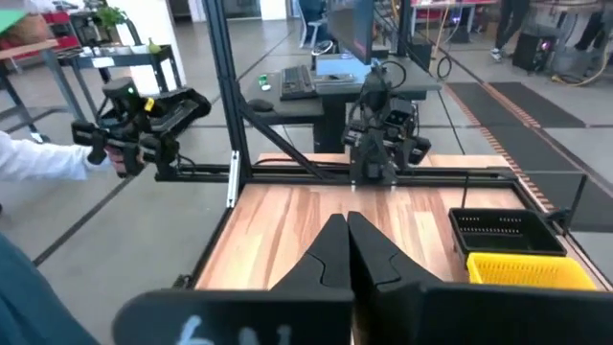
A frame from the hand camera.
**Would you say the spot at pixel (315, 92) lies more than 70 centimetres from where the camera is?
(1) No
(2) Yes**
(2)

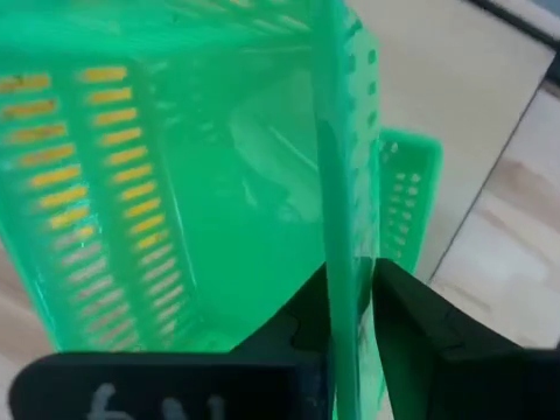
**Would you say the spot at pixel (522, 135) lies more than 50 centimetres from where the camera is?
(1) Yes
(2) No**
(2)

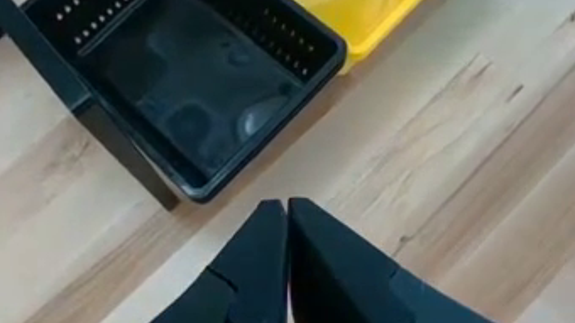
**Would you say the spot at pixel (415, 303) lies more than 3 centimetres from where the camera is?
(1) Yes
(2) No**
(1)

